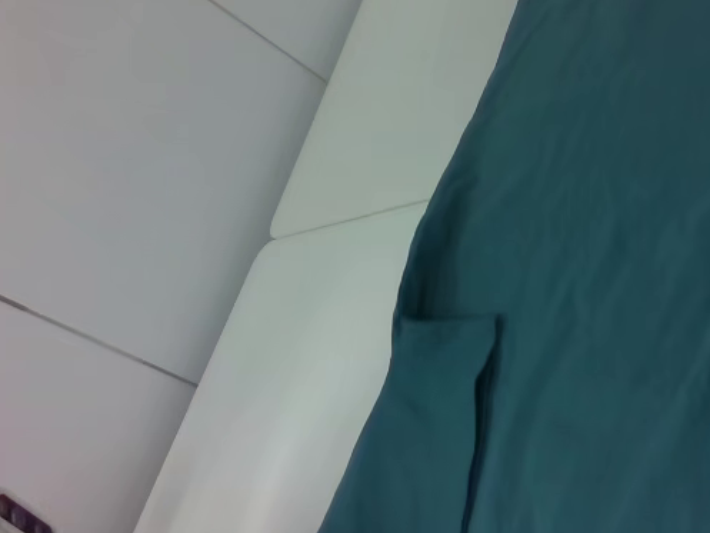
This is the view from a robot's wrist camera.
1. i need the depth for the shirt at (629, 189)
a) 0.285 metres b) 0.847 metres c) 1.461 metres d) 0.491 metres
d
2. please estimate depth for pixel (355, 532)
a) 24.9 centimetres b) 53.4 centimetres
b
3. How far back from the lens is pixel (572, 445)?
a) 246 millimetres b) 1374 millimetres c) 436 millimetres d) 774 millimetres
c
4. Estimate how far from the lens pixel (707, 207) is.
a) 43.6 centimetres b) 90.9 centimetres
a
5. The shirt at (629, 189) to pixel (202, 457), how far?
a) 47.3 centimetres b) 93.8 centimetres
a
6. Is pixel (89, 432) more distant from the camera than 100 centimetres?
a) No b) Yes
a
